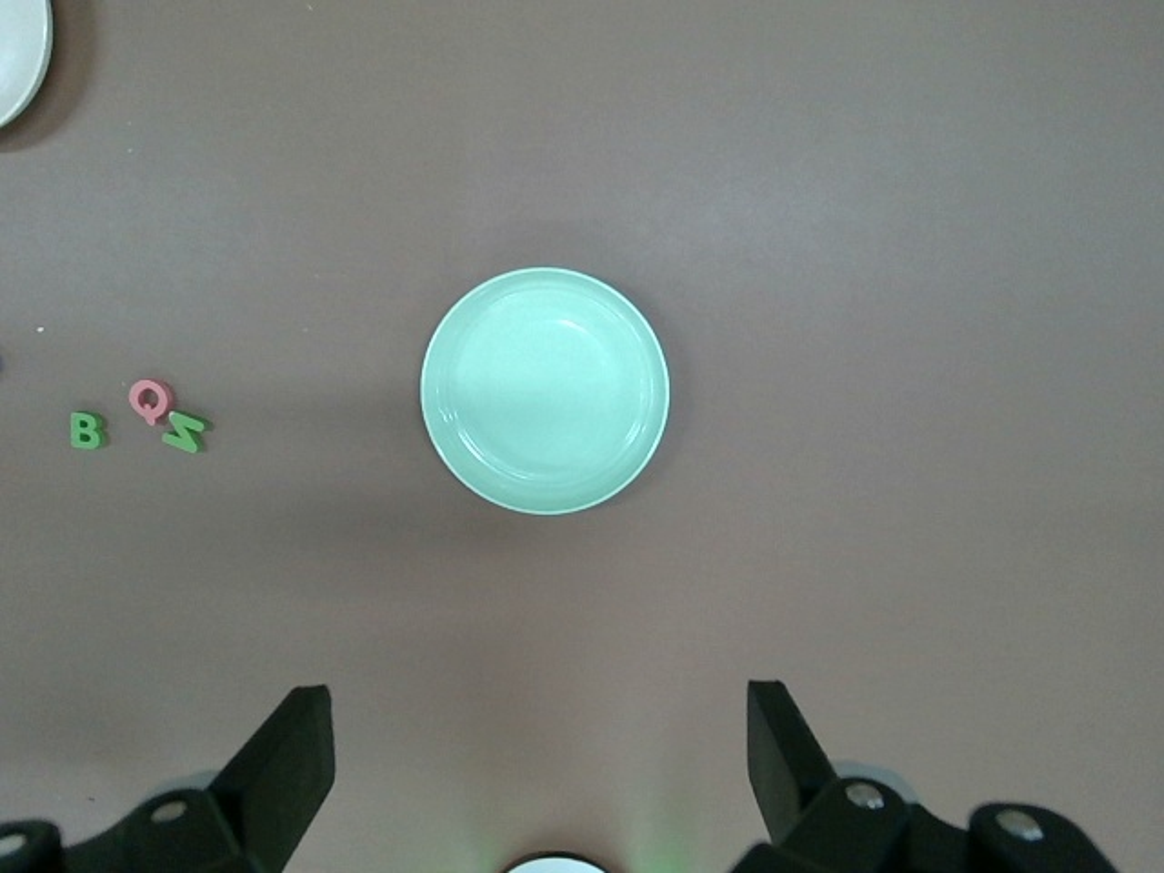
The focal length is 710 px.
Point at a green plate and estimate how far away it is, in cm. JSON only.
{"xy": [542, 390], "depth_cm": 58.0}
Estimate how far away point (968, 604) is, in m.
0.61
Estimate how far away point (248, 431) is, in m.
0.60
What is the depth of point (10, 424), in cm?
60.6
